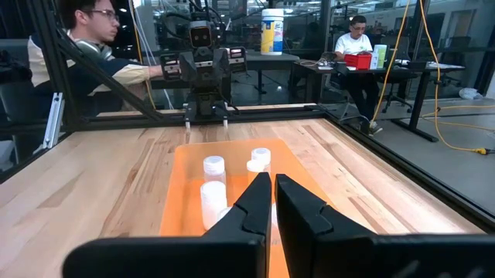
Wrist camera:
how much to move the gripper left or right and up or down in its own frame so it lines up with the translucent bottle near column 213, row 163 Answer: Left: 6.9 cm and down: 11.4 cm.
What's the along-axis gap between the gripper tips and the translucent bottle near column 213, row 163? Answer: 25.2 cm.
